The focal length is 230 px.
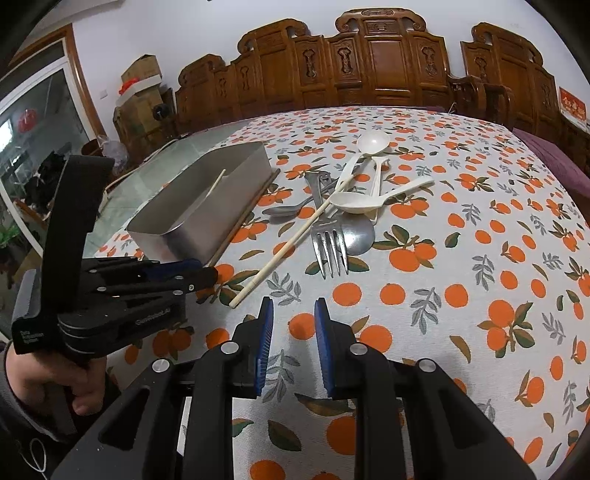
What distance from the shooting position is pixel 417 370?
0.202 feet

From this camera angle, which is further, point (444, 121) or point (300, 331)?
point (444, 121)

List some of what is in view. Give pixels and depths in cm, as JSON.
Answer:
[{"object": "pale chopstick", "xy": [285, 250], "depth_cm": 20.8}, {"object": "metal tray", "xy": [236, 181], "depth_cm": 25.2}, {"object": "orange-print cloth", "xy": [479, 259], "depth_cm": 15.1}]

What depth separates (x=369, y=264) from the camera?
0.589 feet

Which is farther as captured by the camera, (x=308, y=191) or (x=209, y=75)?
(x=209, y=75)

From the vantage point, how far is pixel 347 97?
1.067 m

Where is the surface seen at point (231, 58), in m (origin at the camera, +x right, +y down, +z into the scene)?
(-0.454, -1.388, 1.178)

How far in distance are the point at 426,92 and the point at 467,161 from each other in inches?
39.72

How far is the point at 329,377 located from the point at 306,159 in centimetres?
34.0

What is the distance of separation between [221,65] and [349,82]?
0.985 meters

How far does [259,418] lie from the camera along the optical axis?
113 mm

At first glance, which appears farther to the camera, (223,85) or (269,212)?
(223,85)

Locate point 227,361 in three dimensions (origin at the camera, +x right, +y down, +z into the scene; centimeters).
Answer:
(-2.3, 3.9, 7.0)

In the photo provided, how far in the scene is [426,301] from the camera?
0.143m

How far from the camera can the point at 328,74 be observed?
1031 millimetres

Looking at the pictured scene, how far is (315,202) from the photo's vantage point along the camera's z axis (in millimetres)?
255

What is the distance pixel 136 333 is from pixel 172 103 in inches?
91.63

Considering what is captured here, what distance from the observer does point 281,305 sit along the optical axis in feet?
0.565
